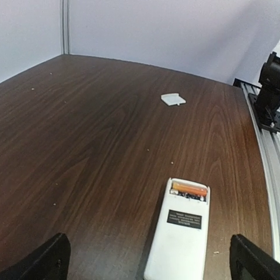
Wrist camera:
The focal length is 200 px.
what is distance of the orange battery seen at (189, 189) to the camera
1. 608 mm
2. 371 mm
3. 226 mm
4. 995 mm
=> 3. 226 mm
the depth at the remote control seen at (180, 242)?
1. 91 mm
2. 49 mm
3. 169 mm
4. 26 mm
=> 3. 169 mm
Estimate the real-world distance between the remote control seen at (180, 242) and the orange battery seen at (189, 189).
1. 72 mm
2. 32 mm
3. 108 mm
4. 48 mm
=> 1. 72 mm
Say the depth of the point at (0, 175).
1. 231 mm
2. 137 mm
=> 1. 231 mm
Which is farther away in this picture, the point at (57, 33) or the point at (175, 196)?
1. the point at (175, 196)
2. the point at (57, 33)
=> 2. the point at (57, 33)
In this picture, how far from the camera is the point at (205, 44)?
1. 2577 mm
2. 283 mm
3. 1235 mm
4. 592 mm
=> 4. 592 mm
